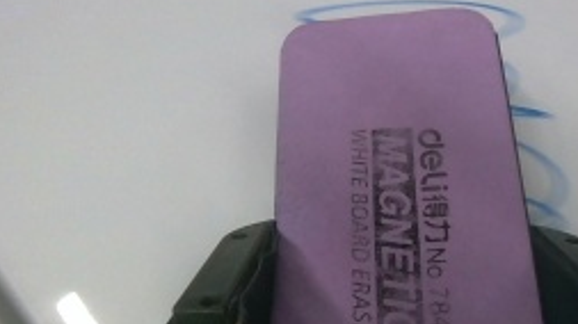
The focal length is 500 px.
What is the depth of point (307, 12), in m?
0.16
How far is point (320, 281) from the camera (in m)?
0.09
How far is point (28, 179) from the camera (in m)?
0.15
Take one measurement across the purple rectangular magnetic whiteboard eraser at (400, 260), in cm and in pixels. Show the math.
Actual size ~ 4.5 cm
Endpoints: (279, 260), (531, 260)
Apparent size = 531 - 279 = 252 px
